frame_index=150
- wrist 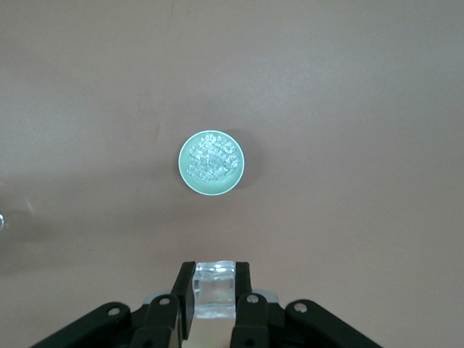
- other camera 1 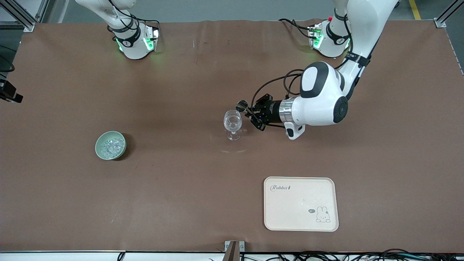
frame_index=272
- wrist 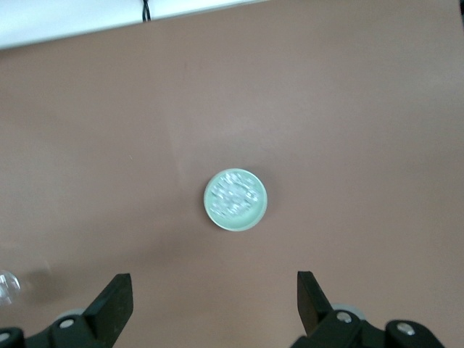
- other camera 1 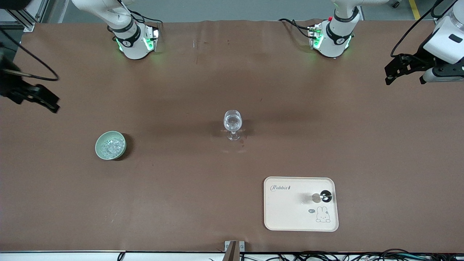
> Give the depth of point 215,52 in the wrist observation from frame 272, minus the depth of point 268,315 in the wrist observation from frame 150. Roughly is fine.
53 centimeters
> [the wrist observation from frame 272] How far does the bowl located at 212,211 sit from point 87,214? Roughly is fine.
29 centimeters
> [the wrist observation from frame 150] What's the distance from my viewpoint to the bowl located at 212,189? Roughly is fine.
59 centimeters
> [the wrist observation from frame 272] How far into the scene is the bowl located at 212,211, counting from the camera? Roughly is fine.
62 centimeters
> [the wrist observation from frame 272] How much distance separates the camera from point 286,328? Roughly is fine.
69 centimeters
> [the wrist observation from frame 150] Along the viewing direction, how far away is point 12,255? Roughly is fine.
68 centimeters
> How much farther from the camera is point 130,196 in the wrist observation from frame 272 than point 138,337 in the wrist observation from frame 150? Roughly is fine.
55 centimeters
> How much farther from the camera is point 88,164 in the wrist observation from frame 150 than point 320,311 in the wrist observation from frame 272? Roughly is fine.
52 centimeters
